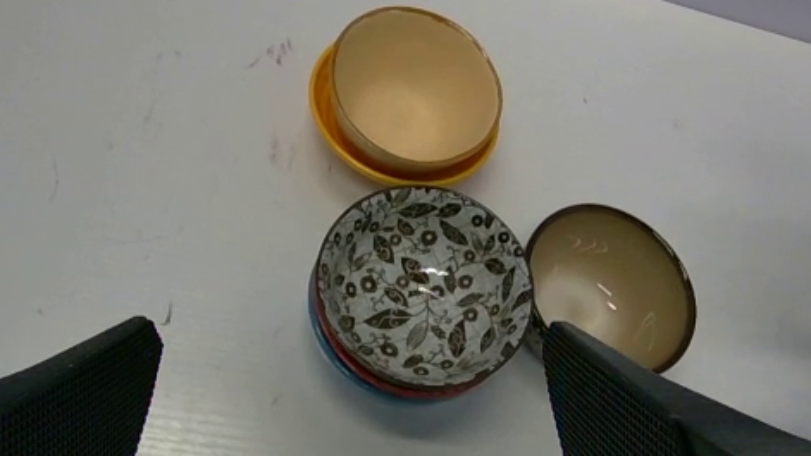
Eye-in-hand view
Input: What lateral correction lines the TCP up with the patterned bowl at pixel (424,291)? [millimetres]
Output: 34 mm right
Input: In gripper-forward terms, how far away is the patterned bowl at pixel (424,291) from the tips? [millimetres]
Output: about 158 mm
